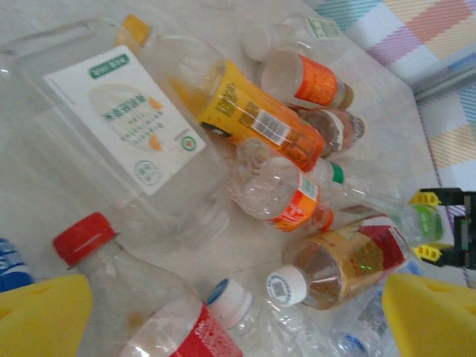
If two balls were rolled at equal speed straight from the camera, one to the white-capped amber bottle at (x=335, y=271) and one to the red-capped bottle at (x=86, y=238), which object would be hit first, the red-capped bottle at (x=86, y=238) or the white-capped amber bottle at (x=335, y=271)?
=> the red-capped bottle
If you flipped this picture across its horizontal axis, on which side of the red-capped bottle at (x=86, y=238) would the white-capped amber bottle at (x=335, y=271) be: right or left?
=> right
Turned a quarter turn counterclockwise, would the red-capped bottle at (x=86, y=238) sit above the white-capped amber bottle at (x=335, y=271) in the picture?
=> no
